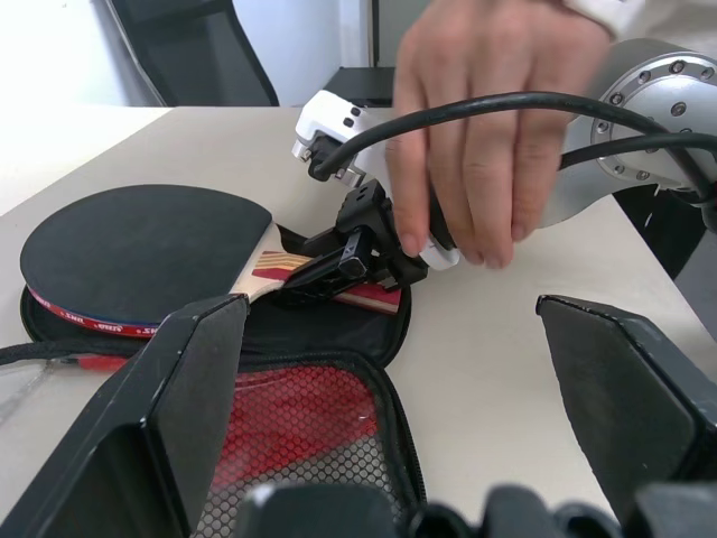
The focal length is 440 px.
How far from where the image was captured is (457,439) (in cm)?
22.3

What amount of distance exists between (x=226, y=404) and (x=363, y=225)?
0.550ft

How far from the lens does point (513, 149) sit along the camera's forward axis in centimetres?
17.4

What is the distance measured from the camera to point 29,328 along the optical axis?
0.279 m

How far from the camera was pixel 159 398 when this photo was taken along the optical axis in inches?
2.42

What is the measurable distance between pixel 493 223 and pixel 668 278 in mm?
231

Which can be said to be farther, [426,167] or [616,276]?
[616,276]

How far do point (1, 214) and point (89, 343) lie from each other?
0.278 meters

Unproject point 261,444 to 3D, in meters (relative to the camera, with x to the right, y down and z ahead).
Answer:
(-0.047, 0.084, 0.214)

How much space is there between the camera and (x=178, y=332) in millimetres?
73

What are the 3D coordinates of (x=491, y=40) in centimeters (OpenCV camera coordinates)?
(4.7, -8.2, 15.4)

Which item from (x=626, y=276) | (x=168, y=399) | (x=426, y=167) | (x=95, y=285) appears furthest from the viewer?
(x=626, y=276)

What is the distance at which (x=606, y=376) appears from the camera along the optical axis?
0.077 metres

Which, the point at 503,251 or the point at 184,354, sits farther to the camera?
the point at 503,251

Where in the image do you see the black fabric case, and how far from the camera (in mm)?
(336,450), 214 mm

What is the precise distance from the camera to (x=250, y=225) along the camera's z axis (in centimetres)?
32.3

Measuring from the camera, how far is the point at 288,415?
22.8cm
